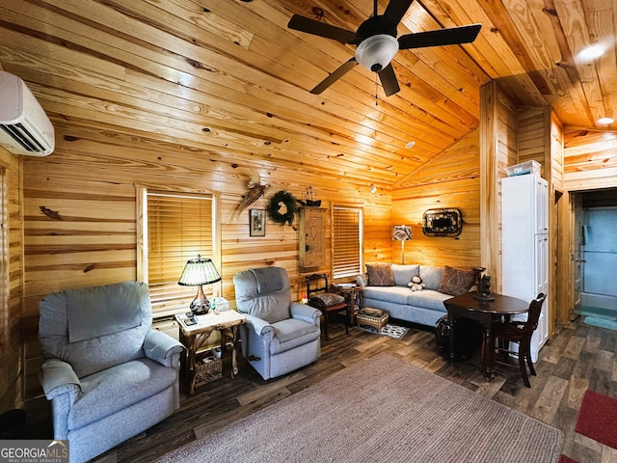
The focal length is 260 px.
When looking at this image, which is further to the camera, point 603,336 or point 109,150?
point 603,336

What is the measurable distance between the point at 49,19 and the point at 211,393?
3166mm

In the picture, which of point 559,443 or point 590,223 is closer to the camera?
point 559,443

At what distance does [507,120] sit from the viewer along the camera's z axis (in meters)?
3.53

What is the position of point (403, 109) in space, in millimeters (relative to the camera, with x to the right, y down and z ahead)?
(1263, -1623, 3410)

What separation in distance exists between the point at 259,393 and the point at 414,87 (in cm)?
380

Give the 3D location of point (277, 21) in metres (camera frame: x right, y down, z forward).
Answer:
(-0.25, -1.67, 2.04)

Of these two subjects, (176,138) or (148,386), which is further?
(176,138)

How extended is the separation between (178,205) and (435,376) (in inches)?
138

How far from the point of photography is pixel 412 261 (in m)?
5.36

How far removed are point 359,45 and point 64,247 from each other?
3.07 metres

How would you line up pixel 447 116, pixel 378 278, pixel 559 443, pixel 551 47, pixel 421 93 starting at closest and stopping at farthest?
pixel 559 443 < pixel 551 47 < pixel 421 93 < pixel 447 116 < pixel 378 278

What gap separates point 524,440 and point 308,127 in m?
3.60

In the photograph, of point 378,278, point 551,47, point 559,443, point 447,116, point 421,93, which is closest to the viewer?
point 559,443

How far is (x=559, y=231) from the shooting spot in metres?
4.25

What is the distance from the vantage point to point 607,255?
195 inches

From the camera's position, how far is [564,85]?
9.47 feet

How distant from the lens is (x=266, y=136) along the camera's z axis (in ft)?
10.7

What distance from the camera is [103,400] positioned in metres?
1.78

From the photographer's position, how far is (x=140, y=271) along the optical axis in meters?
2.81

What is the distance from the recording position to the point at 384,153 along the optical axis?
4.39 meters

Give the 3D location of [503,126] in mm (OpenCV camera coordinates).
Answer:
(2611, -1399, 3428)

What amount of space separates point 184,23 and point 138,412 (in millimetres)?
2918
